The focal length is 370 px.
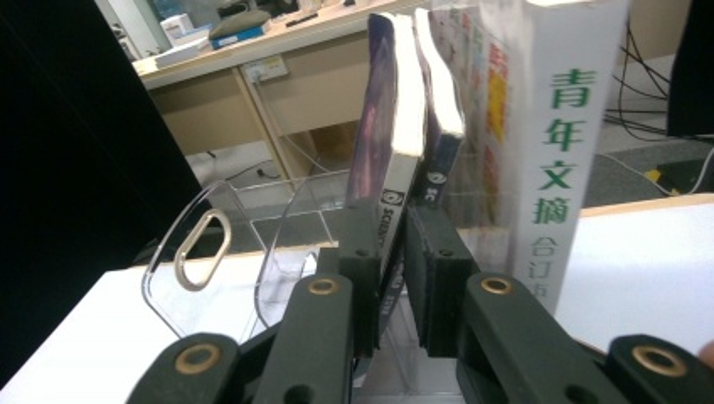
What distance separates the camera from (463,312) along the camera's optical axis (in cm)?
7.3

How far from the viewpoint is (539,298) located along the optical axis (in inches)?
4.82

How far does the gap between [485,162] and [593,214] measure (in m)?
0.309

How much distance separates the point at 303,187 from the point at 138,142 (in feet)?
4.003

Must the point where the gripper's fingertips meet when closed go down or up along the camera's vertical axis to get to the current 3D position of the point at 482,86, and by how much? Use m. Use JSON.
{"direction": "up", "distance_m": 0.049}

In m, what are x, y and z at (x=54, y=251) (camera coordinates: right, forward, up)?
(-1.031, 1.240, -0.167)

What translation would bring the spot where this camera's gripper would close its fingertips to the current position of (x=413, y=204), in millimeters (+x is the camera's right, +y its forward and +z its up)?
(6, -15, 6)

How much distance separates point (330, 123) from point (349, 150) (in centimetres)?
38.3

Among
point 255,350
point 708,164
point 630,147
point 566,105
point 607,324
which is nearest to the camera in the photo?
point 255,350

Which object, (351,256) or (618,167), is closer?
(351,256)

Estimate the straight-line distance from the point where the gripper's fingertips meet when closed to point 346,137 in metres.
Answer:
1.840

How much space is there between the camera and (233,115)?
1.619 meters

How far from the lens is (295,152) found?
5.932 ft

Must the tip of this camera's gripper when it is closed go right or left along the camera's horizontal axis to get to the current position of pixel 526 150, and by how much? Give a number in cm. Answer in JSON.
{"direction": "right", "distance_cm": 3.4}

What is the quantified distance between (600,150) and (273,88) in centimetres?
136.6

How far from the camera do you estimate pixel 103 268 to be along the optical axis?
1409 millimetres

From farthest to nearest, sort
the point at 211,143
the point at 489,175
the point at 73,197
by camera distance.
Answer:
the point at 211,143, the point at 73,197, the point at 489,175

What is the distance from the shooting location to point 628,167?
1.308m

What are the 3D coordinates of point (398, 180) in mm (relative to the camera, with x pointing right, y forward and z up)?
(11, 93, 6)

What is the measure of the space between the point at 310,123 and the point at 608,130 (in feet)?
4.245

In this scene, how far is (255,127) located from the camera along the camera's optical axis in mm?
1646

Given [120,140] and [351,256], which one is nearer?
[351,256]

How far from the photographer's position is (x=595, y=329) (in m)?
0.281

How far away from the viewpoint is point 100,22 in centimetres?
108.1

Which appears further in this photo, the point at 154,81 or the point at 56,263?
the point at 154,81

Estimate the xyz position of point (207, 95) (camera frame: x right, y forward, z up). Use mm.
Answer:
(-640, 1568, 463)

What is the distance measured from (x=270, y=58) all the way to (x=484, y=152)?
145.0cm
